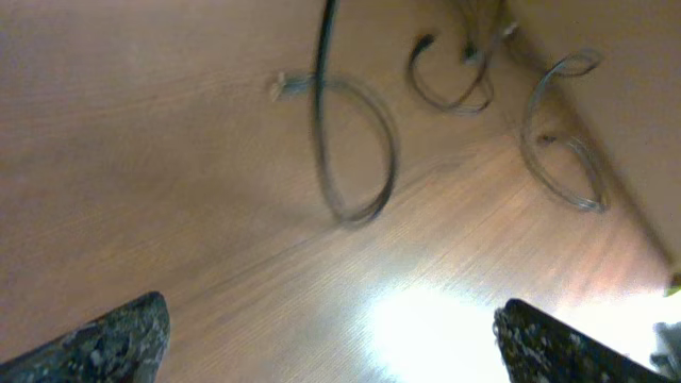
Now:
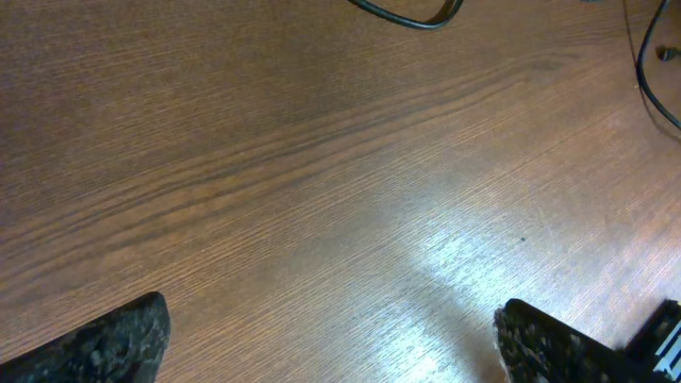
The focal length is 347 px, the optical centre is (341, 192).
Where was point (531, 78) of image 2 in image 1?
[436, 180]
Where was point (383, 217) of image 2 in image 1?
[320, 332]
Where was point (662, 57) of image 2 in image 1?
[542, 143]
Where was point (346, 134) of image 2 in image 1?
[276, 260]
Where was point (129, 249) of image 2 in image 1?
out of view
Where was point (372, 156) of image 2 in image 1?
[303, 276]
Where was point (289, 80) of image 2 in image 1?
[219, 220]
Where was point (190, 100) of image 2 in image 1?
[126, 255]
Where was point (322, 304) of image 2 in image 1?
out of view
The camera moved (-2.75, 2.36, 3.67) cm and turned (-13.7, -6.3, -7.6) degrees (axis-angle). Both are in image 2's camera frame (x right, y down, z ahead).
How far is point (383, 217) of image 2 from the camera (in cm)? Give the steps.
Match in image 1: (320, 332)
Lens distortion: small
With the camera's turn undone = (320, 332) rotated by (13.7, 6.3, 7.6) degrees = (347, 241)
Parallax in x = 347 - 383 = -36 px
Pixels from centre = 347 - 341 = 6 px
Depth = (focal length * move right - pixels from centre * move ahead) / parallax = (347 * (-2.75) - 6 * 3.67) / (-36) = (-954.25 - 22.02) / (-36) = -976.27 / (-36) = 27.1 cm
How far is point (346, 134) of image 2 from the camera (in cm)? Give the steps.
Match in image 1: (276, 260)
Lens distortion: small
With the camera's turn undone = (276, 260) rotated by (13.7, 6.3, 7.6) degrees = (313, 170)
Parallax in y = 170 - 134 = 36 px
Pixels from centre = 170 - 192 = -22 px
Depth = (focal length * move down - pixels from centre * move ahead) / parallax = (347 * 2.36 - (-22) * 3.67) / 36 = (818.92 - (-80.74)) / 36 = 899.66 / 36 = 25.0 cm
